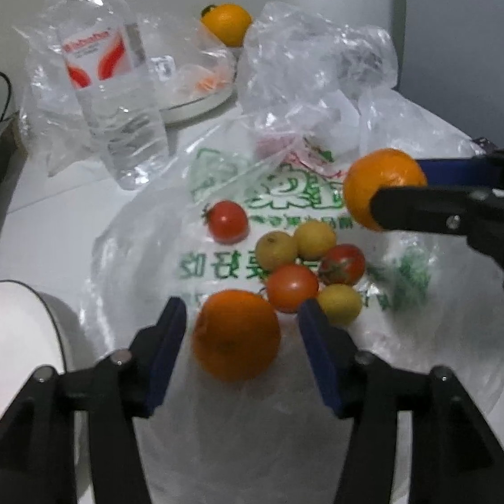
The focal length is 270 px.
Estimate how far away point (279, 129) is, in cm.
18.7
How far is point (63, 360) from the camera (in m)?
0.11
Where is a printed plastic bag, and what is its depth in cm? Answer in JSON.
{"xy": [153, 234], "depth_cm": 16.6}
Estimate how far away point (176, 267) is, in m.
0.18
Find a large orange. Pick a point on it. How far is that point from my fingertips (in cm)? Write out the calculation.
Where the fingertips would meet: at (239, 308), depth ≈ 13.1 cm
Large orange: at (237, 335), depth ≈ 10.8 cm
Forward = object depth - fingertip depth = 10.8 - 13.1 = -2.3 cm
Right of the fingertips ≈ -0.1 cm
Down from the fingertips ≈ 0.6 cm
Straight-line distance = sqrt(forward^2 + right^2 + down^2) = sqrt((-2.3)^2 + (-0.1)^2 + 0.6^2) = 2.4 cm
